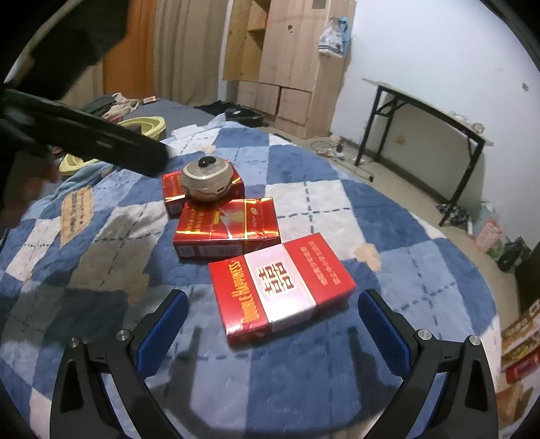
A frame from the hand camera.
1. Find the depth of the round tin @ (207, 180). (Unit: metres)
about 0.177 metres
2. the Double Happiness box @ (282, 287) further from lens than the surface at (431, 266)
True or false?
false
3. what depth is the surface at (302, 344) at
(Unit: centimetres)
about 11.3 centimetres
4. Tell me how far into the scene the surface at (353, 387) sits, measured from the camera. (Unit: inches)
about 3.5 inches
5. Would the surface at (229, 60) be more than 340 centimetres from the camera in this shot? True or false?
false
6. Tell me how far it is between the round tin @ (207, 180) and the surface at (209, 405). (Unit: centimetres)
about 17.2 centimetres
